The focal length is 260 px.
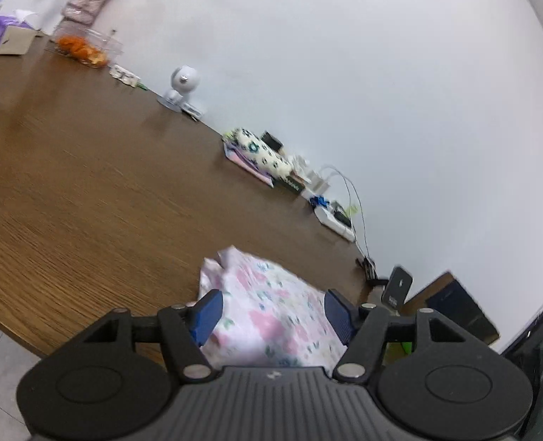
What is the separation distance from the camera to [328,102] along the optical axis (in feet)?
2.515

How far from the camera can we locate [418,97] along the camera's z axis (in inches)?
29.44

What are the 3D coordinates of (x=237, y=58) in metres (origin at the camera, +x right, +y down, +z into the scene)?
(-0.104, -0.487, 0.686)

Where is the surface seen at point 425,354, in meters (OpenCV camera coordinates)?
(0.043, 0.037, 0.058)

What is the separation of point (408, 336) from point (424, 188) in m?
1.011

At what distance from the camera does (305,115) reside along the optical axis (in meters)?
0.788

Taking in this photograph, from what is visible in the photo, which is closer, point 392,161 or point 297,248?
point 297,248

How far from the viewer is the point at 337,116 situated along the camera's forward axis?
791mm

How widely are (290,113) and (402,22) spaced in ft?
1.725

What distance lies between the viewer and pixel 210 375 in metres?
0.057

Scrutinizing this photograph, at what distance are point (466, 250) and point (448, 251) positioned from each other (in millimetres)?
129

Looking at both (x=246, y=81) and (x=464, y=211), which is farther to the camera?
(x=464, y=211)

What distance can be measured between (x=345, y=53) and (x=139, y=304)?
2.769 feet

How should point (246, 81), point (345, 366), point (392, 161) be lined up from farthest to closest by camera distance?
point (392, 161), point (246, 81), point (345, 366)

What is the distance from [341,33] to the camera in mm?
649

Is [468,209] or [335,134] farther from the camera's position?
[468,209]

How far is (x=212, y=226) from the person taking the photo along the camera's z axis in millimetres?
310

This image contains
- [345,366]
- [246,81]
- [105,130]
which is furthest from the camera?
[246,81]

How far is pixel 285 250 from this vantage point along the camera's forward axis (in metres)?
0.410

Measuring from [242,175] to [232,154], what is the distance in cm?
7.8

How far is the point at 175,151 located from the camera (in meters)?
0.376

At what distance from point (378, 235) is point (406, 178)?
0.260 metres

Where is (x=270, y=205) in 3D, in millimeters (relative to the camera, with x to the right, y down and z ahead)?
(-1, -28, 509)
